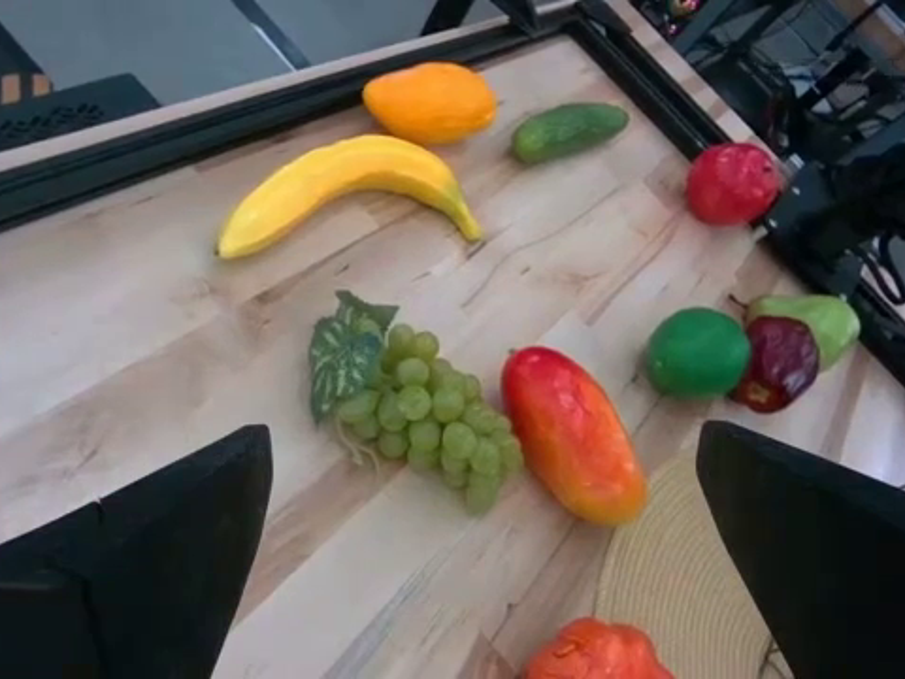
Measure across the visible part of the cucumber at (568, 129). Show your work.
Physical span ≈ 4.3 cm
Endpoints: (561, 105), (576, 152)
Span in the image = sqrt((576 - 561)^2 + (152 - 105)^2) = 49 px
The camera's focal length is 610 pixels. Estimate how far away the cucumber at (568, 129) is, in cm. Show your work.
Distance = focal length * physical span / span in the image = 610 * 4.3 / 49 = 53.5 cm
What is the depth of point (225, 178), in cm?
38.8
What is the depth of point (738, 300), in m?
0.593
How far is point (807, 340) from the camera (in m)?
0.473
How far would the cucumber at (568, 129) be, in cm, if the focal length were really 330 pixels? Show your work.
Distance = focal length * physical span / span in the image = 330 * 4.3 / 49 = 29.0 cm
